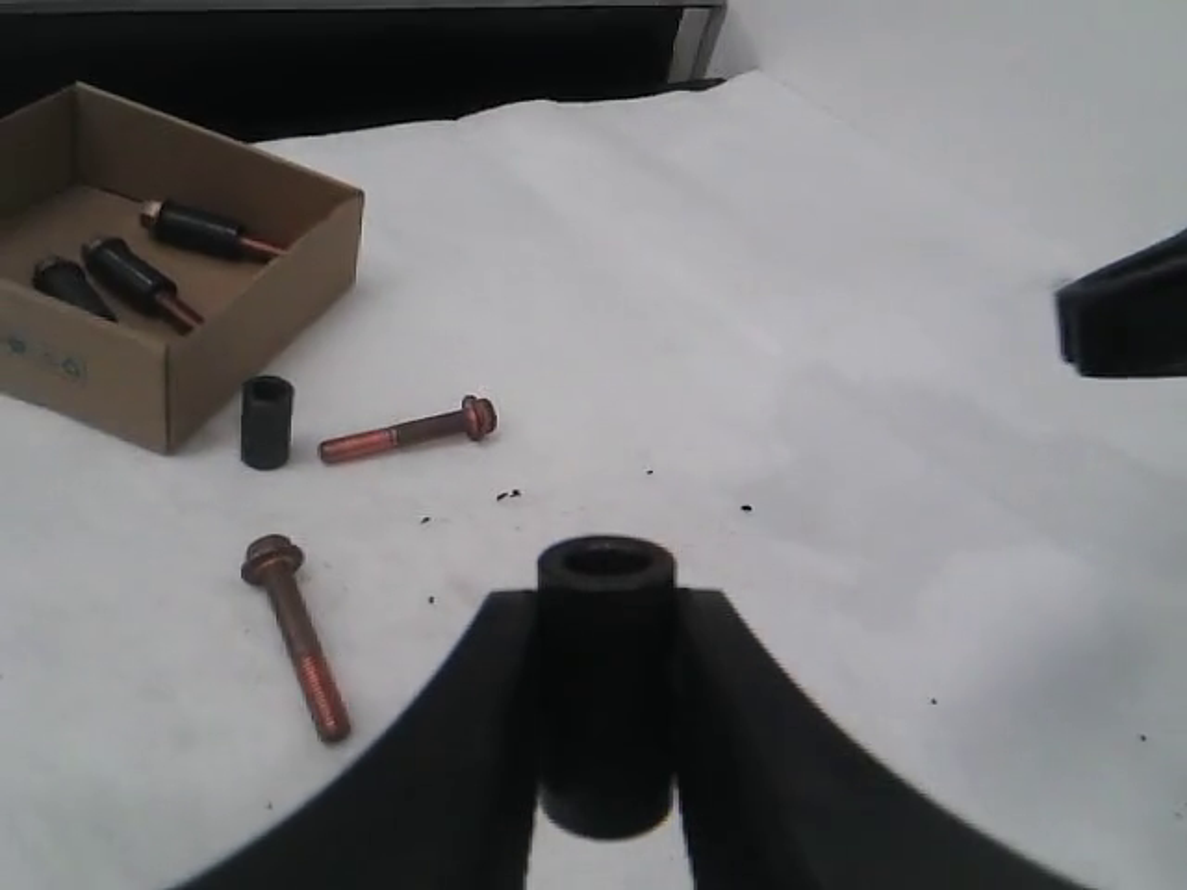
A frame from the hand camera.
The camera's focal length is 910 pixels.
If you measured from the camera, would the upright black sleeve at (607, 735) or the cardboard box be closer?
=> Out of the upright black sleeve at (607, 735) and the cardboard box, closest to the camera is the upright black sleeve.
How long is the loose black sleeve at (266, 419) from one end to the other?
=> At its longest, the loose black sleeve at (266, 419) measures roughly 1.4 inches.
